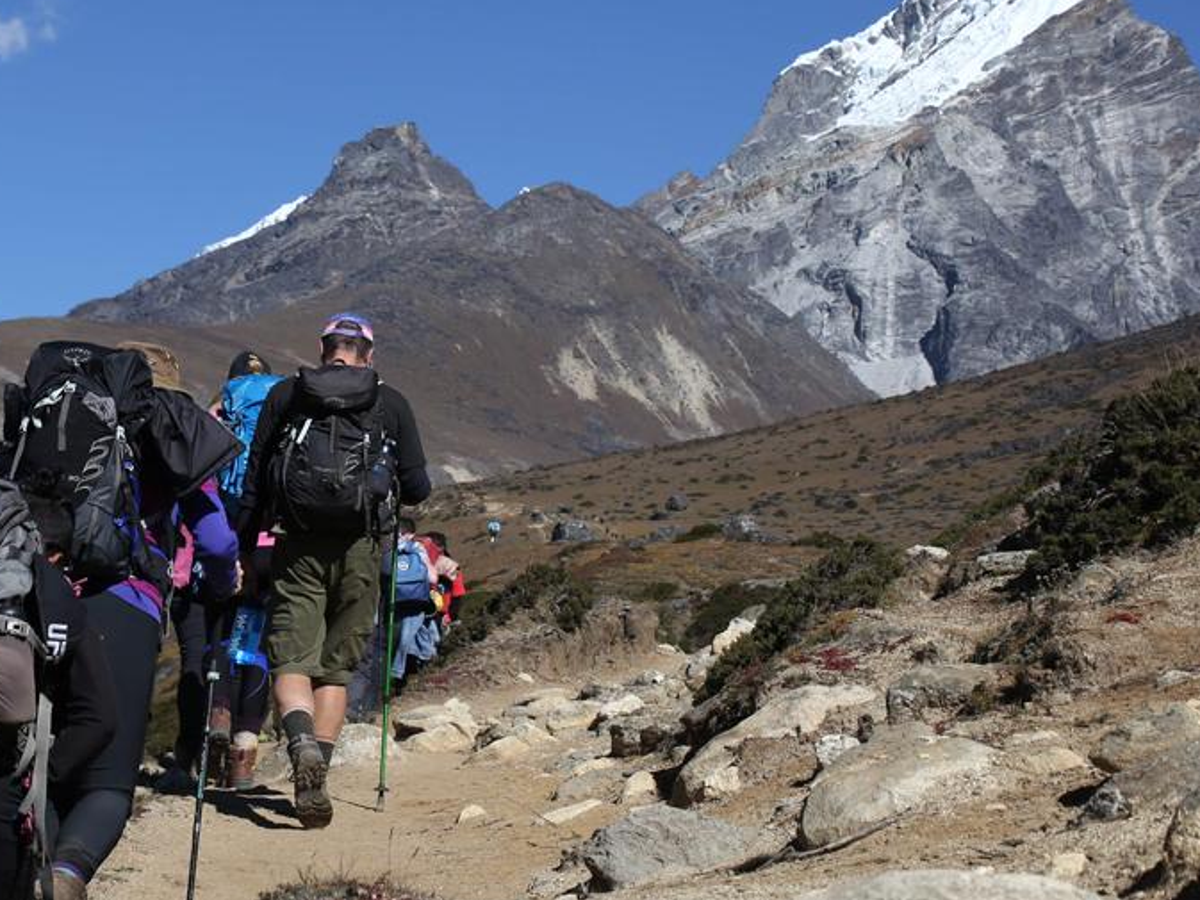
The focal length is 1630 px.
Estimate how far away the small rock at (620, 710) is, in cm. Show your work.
Opposite edges: (590, 726), (644, 707)
True span ≈ 40.5 cm
Span in pixels = √((644 − 590)² + (726 − 707)²) = 57 px
Distance = focal length × true span ÷ span in pixels = 1630 × 40.5 ÷ 57 = 1158.2 cm
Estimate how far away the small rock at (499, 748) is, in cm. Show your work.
Opposite edges: (474, 758), (528, 743)
True span ≈ 35.9 cm
Span in pixels = √((528 − 474)² + (758 − 743)²) = 56 px
Distance = focal length × true span ÷ span in pixels = 1630 × 35.9 ÷ 56 = 1044.9 cm
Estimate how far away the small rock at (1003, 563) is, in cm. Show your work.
Opposite edges: (974, 561), (1029, 559)
True span ≈ 36.3 cm
Span in pixels = √((1029 − 974)² + (561 − 559)²) = 55 px
Distance = focal length × true span ÷ span in pixels = 1630 × 36.3 ÷ 55 = 1075.8 cm
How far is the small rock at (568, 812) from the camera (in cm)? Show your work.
Opposite edges: (540, 820), (605, 802)
True span ≈ 33.9 cm
Span in pixels = √((605 − 540)² + (820 − 802)²) = 67 px
Distance = focal length × true span ÷ span in pixels = 1630 × 33.9 ÷ 67 = 824.7 cm
